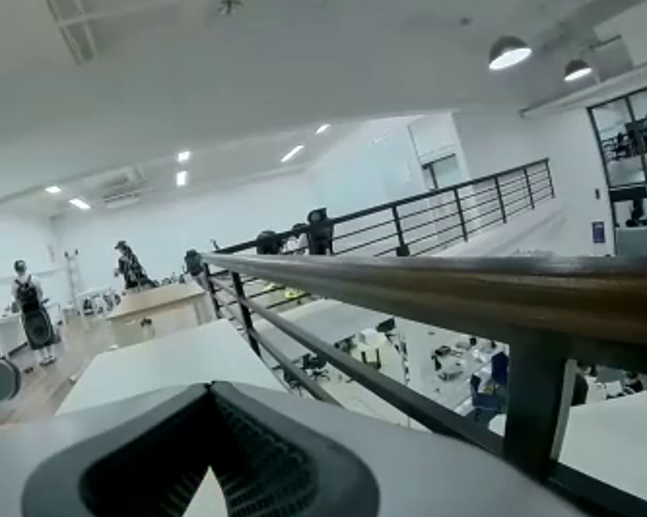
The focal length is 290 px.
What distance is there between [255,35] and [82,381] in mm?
3636

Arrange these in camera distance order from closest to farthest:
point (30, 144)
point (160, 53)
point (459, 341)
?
point (30, 144) → point (160, 53) → point (459, 341)

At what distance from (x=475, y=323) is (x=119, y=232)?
6297mm

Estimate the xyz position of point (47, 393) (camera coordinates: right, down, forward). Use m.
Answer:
(-2.773, 1.576, 2.030)

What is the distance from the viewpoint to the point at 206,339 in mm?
1033

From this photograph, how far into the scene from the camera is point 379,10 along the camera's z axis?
3.421 metres

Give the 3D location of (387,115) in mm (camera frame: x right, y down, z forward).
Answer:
(961, -1908, 3904)

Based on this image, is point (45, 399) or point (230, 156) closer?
point (45, 399)

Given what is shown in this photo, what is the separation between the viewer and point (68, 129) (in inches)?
77.06

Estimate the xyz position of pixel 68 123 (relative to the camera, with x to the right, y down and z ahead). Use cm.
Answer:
(-241.7, -137.7, 194.6)

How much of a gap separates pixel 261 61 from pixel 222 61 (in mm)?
459

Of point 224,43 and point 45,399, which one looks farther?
point 224,43

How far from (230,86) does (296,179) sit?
4044mm

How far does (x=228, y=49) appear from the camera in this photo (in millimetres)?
2656

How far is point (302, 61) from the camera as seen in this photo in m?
3.121

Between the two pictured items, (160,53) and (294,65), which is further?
(294,65)

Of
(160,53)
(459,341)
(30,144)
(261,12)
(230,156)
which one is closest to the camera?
(30,144)

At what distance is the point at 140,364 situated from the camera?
0.846 meters

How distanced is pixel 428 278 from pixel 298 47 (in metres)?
3.705

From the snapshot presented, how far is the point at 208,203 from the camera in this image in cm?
579.9

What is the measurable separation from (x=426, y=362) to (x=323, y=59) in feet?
13.820

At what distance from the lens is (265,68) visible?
2922mm

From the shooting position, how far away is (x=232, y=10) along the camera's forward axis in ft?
5.796
